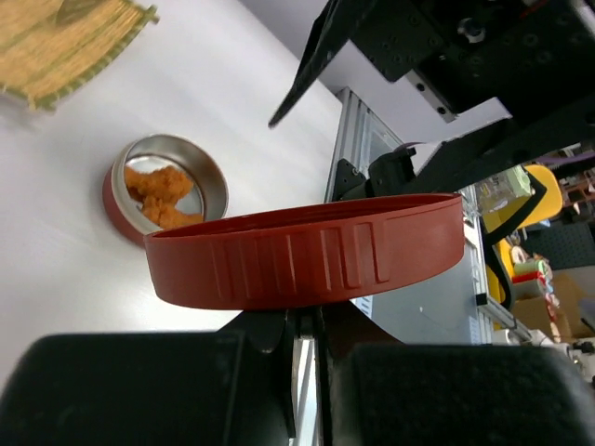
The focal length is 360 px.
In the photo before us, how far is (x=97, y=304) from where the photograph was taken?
317mm

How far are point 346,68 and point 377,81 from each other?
7.3 cm

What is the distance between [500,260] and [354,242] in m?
1.674

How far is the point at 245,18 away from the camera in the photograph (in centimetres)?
61.0

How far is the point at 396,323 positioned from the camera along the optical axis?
2.015ft

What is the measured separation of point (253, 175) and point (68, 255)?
9.91 inches

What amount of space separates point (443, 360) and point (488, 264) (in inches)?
67.79

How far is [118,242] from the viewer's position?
0.347m

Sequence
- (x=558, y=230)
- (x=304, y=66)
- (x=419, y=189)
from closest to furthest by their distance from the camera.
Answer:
(x=304, y=66) → (x=419, y=189) → (x=558, y=230)

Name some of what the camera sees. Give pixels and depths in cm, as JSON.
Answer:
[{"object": "yellow woven mat", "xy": [65, 46], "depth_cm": 36.6}, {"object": "lunch box", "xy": [113, 197], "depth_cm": 31.9}, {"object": "round lid", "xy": [307, 249], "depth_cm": 8.9}]

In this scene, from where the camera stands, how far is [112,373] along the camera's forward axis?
0.106 ft

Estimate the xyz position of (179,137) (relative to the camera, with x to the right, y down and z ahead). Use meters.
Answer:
(-0.125, -0.087, 0.370)

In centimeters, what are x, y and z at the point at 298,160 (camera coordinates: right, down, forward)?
(-0.5, -10.1, 58.2)

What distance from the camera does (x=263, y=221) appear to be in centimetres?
19.3

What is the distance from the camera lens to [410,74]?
0.217m

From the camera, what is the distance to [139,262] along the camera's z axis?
0.355 m

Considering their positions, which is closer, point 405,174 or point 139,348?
point 139,348

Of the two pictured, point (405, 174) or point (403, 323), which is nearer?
point (405, 174)
